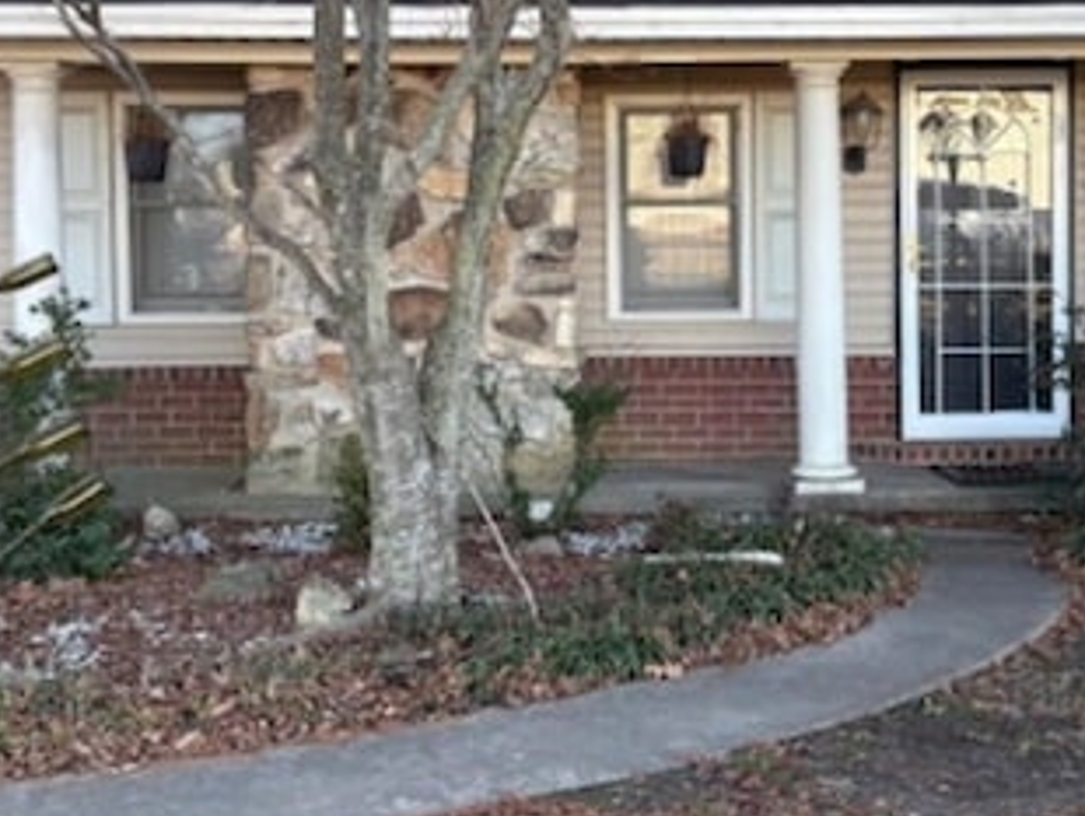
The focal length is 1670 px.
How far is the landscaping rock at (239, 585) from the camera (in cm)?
729.3
